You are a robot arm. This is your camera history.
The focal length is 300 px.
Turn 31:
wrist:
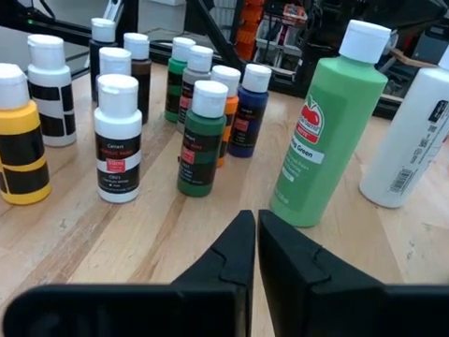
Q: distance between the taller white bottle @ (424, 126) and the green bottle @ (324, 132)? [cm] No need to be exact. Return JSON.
{"estimate_cm": 12}
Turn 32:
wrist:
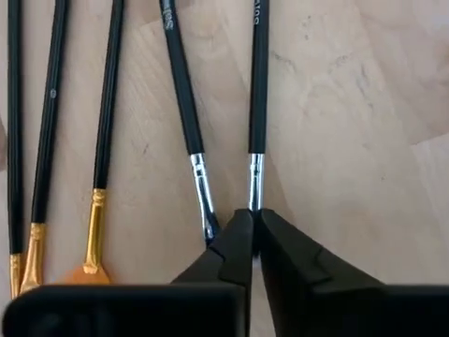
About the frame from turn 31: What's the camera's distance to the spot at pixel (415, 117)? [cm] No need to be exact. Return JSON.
{"estimate_cm": 27}
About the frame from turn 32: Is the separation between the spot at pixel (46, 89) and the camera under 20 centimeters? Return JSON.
{"estimate": true}
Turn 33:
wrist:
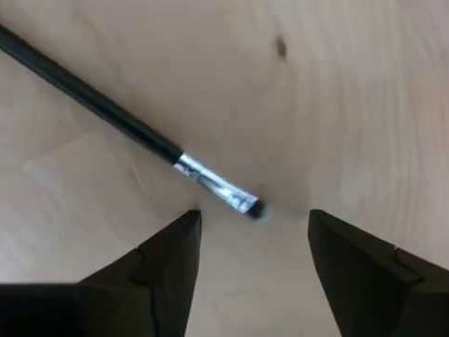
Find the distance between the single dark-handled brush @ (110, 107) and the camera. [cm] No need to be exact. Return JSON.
{"estimate_cm": 9}
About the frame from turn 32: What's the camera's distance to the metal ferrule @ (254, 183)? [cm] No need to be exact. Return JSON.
{"estimate_cm": 10}
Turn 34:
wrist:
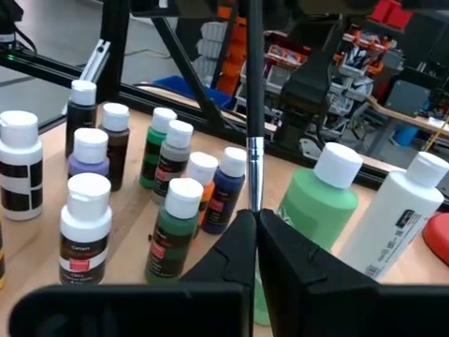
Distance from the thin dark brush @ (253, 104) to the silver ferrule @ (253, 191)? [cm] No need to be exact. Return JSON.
{"estimate_cm": 3}
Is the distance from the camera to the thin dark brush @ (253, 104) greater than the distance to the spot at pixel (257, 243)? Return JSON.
{"estimate": true}
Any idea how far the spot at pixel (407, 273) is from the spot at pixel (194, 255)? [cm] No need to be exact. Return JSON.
{"estimate_cm": 28}
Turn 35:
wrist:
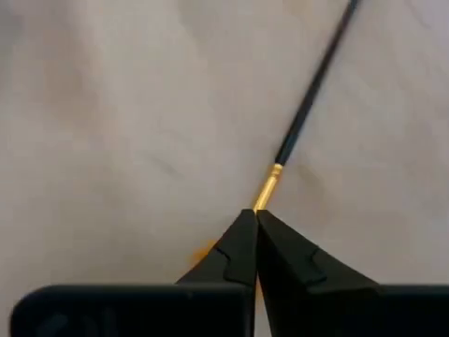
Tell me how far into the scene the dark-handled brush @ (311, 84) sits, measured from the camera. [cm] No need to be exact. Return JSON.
{"estimate_cm": 15}
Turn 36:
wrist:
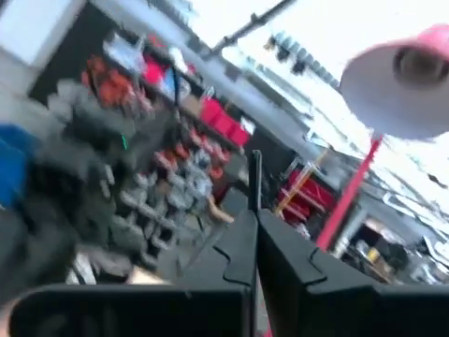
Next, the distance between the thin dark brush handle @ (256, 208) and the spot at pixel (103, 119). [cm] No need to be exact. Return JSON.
{"estimate_cm": 25}
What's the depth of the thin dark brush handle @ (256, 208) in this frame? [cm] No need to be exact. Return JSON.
{"estimate_cm": 11}
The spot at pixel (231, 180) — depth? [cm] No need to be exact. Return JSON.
{"estimate_cm": 217}
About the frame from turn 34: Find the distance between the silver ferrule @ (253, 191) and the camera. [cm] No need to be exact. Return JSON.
{"estimate_cm": 11}
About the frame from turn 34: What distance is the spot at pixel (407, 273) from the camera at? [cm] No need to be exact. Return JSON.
{"estimate_cm": 38}
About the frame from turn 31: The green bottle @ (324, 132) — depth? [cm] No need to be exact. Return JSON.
{"estimate_cm": 22}
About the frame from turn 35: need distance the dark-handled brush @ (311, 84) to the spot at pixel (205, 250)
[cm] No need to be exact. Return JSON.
{"estimate_cm": 9}
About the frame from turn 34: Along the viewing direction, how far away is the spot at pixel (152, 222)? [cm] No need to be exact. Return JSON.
{"estimate_cm": 33}
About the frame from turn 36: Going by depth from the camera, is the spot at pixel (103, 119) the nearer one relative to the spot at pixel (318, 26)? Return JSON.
{"estimate": true}
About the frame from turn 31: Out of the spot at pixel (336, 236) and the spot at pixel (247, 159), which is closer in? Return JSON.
{"estimate": "spot at pixel (336, 236)"}
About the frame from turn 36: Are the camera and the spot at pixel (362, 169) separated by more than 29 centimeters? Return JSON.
{"estimate": true}
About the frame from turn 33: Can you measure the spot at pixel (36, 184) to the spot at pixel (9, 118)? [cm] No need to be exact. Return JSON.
{"estimate_cm": 2}
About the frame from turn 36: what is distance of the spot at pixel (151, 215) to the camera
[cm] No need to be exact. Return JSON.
{"estimate_cm": 210}
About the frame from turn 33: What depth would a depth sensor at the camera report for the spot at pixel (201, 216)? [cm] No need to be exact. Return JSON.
{"estimate_cm": 11}
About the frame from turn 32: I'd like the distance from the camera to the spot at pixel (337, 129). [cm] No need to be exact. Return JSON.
{"estimate_cm": 10}
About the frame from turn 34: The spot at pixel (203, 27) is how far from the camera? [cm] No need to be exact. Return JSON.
{"estimate_cm": 234}
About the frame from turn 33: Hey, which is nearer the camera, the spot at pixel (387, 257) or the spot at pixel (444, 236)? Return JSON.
{"estimate": "spot at pixel (387, 257)"}
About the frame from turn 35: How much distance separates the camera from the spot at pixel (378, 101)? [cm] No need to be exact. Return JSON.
{"estimate_cm": 15}
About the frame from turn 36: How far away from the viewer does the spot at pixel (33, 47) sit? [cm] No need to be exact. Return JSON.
{"estimate_cm": 378}
